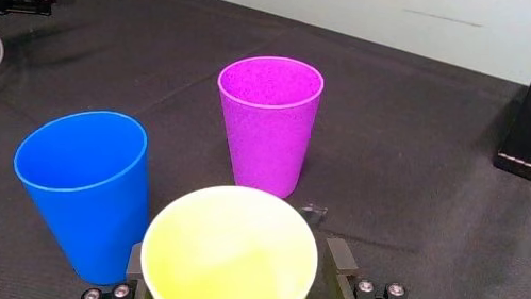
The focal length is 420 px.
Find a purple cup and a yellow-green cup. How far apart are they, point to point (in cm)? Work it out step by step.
Purple cup: pixel (270, 123), depth ≈ 23.6 cm
Yellow-green cup: pixel (230, 265), depth ≈ 19.1 cm
Offset in the image plane ≈ 7.0 cm
Depth offset = 23.6 - 19.1 = 4.5 cm
Straight-line distance = √(offset in the image plane² + depth offset²) = √(7.0² + 4.5²) = 8.3 cm
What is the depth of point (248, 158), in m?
0.262
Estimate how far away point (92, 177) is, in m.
0.249
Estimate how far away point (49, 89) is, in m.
0.421
